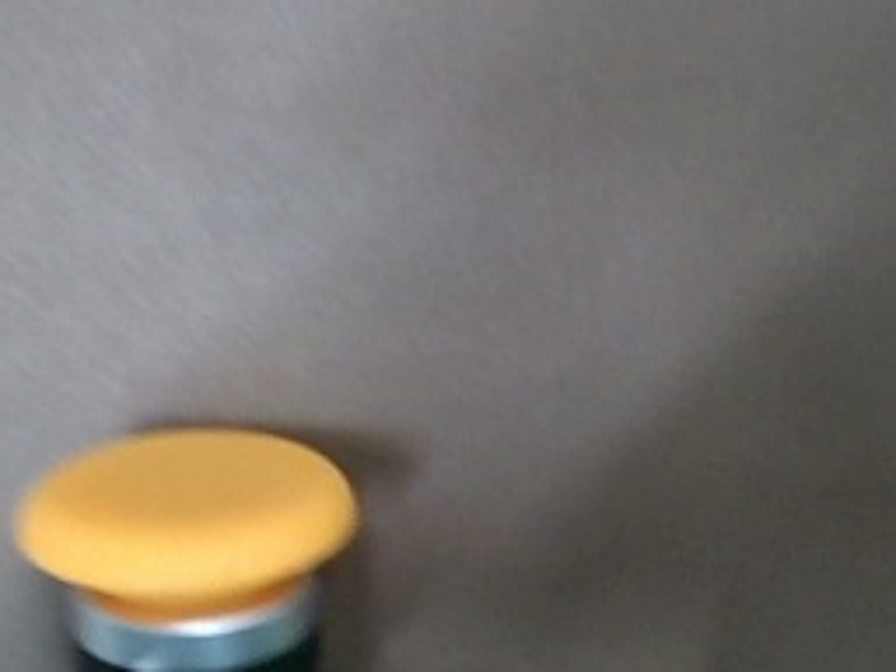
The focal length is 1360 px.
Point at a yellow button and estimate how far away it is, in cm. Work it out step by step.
Location: (180, 523)
Opposite edges: (15, 525), (355, 525)
Apparent size = 355 - 15 = 340 px
Real size ~ 3.8 cm
Distance = focal length * real size / apparent size = 1360 * 3.8 / 340 = 15.2 cm
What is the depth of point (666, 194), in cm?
16.3
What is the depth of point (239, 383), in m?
0.178
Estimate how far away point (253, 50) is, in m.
0.171
